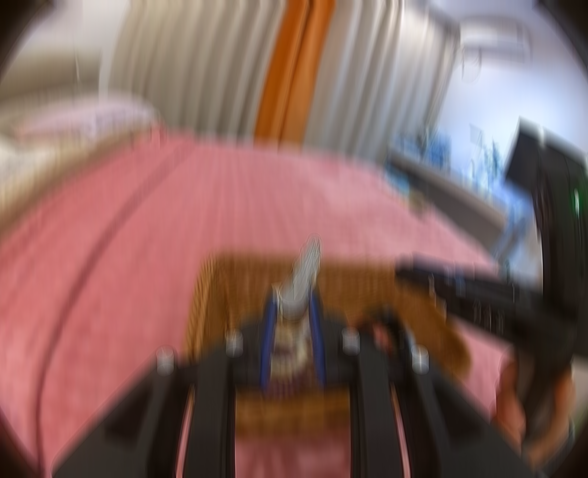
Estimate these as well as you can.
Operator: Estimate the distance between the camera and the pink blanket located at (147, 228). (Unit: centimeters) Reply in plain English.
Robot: About 33.7 cm.
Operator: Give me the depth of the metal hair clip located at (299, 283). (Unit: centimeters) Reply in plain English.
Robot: Estimated at 12.5 cm.
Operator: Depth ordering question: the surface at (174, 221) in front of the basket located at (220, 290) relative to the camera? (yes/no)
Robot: no
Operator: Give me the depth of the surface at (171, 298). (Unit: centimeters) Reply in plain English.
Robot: Depth: 24.1 cm.
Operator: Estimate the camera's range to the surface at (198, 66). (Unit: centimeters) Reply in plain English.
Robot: It's 121.5 cm away.
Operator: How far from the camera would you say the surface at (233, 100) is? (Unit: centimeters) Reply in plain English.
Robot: Approximately 144.2 cm.
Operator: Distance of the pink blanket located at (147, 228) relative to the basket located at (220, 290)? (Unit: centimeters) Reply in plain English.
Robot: Straight line: 21.9 cm.
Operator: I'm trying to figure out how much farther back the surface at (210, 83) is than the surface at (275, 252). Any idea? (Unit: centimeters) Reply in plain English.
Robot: The surface at (210, 83) is 95.6 cm farther back.
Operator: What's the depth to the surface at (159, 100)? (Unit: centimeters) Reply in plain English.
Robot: About 129.3 cm from the camera.
